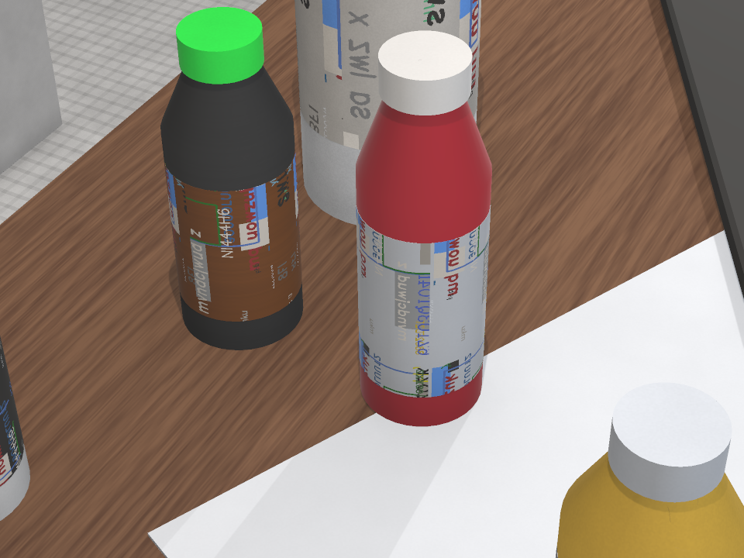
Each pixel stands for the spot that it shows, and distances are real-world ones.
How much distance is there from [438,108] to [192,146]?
0.102 metres

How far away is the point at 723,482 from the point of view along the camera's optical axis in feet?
1.320

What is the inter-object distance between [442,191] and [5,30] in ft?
5.025

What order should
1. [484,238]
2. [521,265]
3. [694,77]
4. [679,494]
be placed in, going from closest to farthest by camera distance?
[679,494] < [484,238] < [521,265] < [694,77]

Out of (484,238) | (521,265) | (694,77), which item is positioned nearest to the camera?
(484,238)

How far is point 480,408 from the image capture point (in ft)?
1.892

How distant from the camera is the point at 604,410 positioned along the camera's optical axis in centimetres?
57.5

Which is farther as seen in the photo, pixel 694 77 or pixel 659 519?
pixel 694 77

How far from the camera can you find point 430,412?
0.565 meters

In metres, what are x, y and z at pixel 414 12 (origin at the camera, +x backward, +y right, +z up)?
(-0.595, 0.016, 0.102)

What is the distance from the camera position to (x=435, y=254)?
1.698 ft

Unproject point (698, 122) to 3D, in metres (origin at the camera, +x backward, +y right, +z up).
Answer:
(-0.705, 0.148, 0.071)

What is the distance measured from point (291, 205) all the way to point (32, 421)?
125 mm

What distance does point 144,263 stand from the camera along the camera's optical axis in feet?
2.120

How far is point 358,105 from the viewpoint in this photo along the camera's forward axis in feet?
2.046

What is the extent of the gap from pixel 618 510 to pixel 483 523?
0.139 m

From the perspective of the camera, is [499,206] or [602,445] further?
[499,206]

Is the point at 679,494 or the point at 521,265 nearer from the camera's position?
the point at 679,494

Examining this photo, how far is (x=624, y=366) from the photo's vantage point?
593 mm

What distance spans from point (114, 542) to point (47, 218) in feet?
0.619

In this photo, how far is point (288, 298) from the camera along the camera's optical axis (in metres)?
0.601

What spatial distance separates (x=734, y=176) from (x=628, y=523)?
30.2cm

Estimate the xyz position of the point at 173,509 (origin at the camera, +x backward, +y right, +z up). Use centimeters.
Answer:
(-54.2, -6.9, -8.0)
